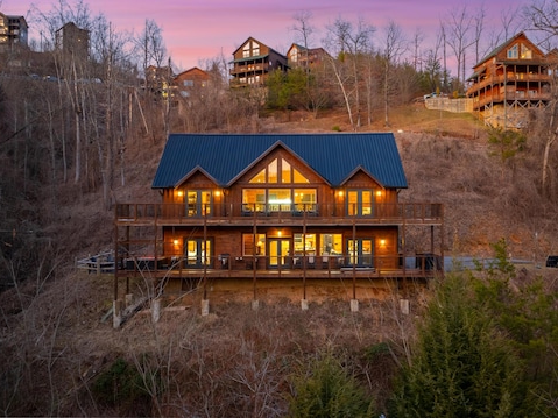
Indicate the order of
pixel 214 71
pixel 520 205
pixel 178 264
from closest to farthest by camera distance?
pixel 178 264
pixel 520 205
pixel 214 71

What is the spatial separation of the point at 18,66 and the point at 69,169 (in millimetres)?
12761

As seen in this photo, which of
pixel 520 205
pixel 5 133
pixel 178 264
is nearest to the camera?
pixel 178 264

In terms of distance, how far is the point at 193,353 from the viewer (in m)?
17.1

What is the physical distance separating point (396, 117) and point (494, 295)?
39.7m

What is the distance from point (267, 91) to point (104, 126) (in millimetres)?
18141

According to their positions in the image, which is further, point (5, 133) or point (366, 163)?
point (5, 133)

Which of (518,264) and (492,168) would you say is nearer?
(518,264)

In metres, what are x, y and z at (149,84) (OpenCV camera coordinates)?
(-13.54, -13.06, 46.39)

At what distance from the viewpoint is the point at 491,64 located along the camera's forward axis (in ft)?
150

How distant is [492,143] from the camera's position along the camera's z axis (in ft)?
118

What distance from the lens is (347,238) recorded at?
22716mm

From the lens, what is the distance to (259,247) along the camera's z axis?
22986 millimetres

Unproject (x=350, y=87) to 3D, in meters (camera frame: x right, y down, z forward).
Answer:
(8.28, -14.09, 51.17)

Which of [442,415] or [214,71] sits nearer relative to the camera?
[442,415]

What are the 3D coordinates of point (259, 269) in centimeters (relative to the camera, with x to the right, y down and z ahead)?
(-101, 309, 2249)

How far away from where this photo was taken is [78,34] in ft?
122

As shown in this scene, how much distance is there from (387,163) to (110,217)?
68.6 ft

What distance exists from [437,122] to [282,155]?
1100 inches

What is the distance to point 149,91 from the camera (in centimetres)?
4724

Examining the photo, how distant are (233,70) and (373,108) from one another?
818 inches

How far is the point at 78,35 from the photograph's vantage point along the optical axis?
122 feet

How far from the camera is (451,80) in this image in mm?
60594
